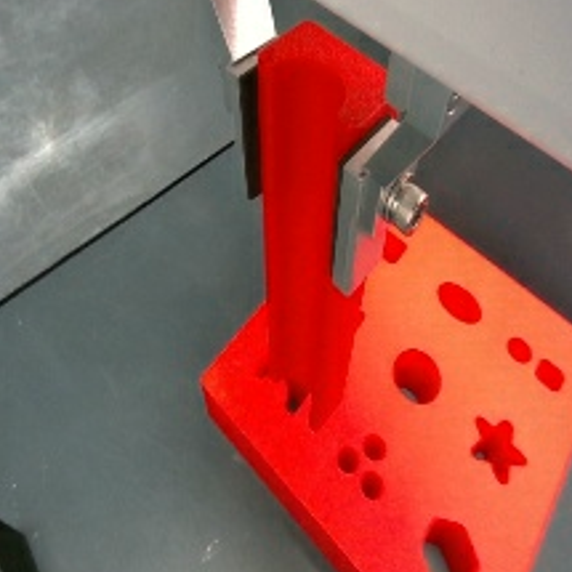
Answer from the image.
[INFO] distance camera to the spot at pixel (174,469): 331 mm
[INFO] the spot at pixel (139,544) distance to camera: 306 mm
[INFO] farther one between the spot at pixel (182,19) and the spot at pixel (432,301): the spot at pixel (182,19)
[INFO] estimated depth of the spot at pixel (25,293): 405 mm
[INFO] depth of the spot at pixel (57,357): 374 mm
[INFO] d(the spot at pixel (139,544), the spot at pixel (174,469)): 47 mm
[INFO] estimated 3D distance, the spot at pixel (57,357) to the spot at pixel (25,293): 72 mm
